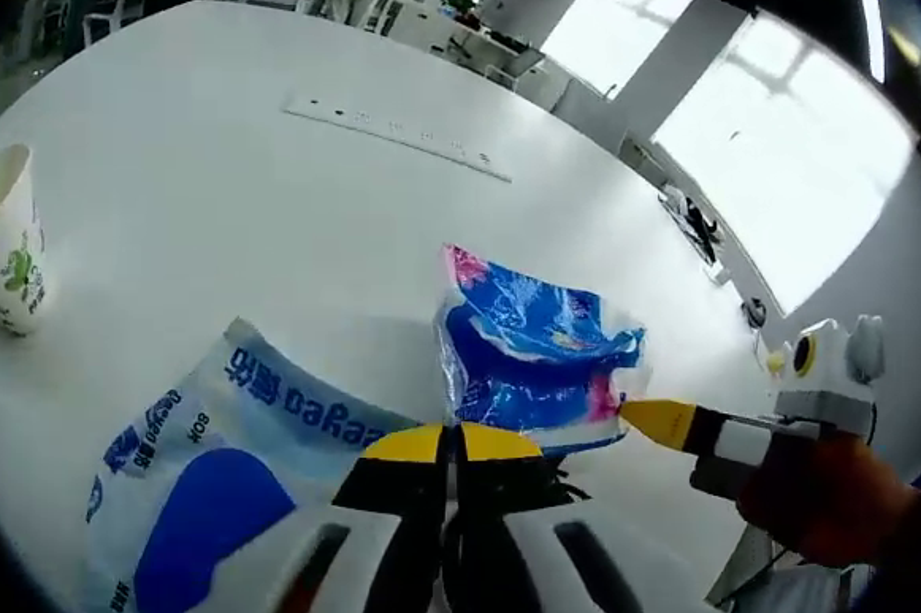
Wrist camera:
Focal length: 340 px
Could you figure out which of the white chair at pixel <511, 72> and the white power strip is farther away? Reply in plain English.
Comparing the white power strip and the white chair at pixel <511, 72>, the more distant object is the white chair.
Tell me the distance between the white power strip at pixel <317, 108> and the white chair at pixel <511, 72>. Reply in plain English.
Taking depth into account, the white power strip at pixel <317, 108> and the white chair at pixel <511, 72> are 293.6 cm apart.
